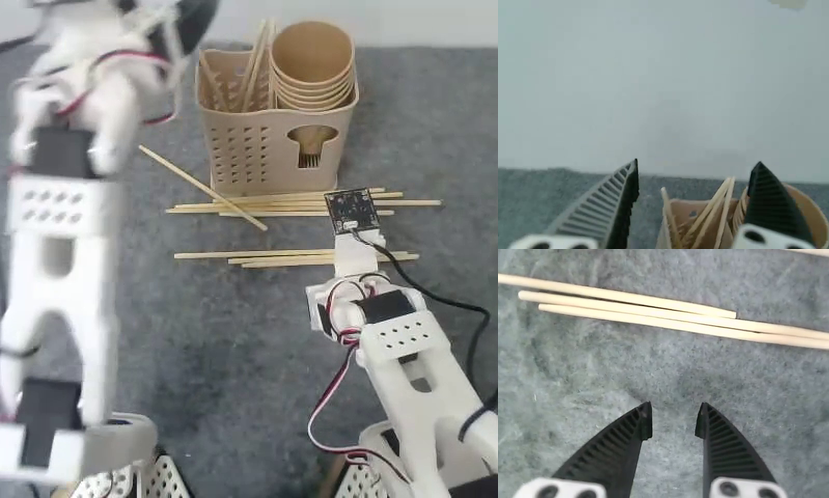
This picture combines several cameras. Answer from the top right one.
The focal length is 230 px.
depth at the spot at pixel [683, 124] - 40.2 centimetres
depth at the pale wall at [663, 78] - 33.6 centimetres
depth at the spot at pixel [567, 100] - 35.8 centimetres
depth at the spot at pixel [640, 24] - 28.2 centimetres
